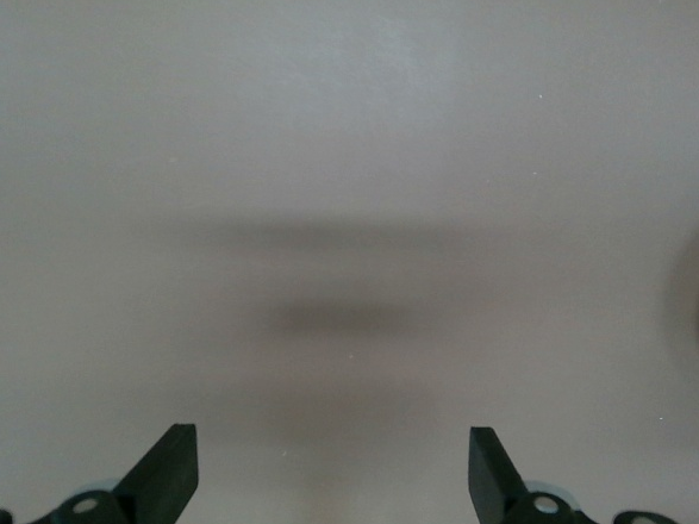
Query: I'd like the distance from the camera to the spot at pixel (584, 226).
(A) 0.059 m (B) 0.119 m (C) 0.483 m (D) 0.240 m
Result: (C)
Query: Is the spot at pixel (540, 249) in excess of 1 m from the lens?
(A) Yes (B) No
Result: (B)
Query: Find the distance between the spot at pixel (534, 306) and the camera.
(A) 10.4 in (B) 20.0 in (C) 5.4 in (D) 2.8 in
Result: (B)
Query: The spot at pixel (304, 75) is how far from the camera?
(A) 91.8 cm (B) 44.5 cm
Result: (B)
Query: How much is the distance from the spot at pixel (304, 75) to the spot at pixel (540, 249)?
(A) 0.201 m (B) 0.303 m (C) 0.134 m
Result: (B)
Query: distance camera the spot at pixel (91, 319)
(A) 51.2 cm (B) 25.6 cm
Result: (A)
